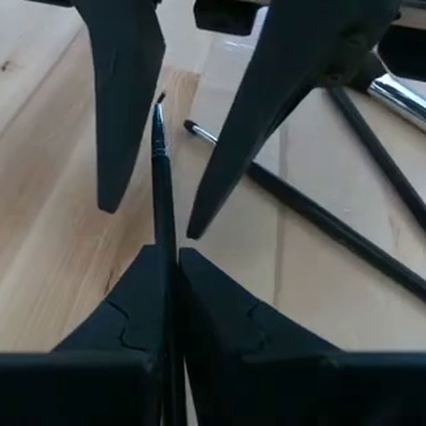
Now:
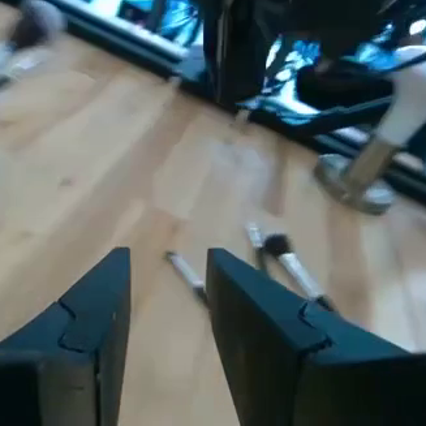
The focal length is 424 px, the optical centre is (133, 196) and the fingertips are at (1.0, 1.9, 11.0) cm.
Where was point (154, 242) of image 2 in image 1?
[172, 106]
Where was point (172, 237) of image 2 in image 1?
[192, 95]
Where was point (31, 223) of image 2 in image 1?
out of view
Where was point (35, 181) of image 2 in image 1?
out of view
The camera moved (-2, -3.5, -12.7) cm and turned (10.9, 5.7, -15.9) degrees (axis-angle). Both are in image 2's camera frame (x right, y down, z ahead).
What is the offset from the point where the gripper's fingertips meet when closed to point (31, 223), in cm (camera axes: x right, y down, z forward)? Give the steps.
Match in image 1: out of view, so can't triangulate
Depth by eye: about 31.1 cm
Right of the camera = (x - centre x) * depth / focal length = (31 - 133) * 31.1 / 424 = -7.5 cm
Down from the camera = (y - centre y) * depth / focal length = (223 - 196) * 31.1 / 424 = 2.0 cm
Offset = (right, down, depth) - fingertips = (-7.5, 2.0, 31.1) - (1.0, 1.9, 11.0) = (-8.5, 0.1, 20.1) cm
Between the fingers? no
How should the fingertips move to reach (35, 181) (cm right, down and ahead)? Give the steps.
Match in image 1: out of view, so can't triangulate
Depth by eye: about 34.7 cm
Right of the camera = (x - centre x) * depth / focal length = (35 - 133) * 34.7 / 424 = -8.0 cm
Down from the camera = (y - centre y) * depth / focal length = (181 - 196) * 34.7 / 424 = -1.2 cm
Offset = (right, down, depth) - fingertips = (-8.0, -1.2, 34.7) - (1.0, 1.9, 11.0) = (-9.0, -3.1, 23.7) cm
Between the fingers? no
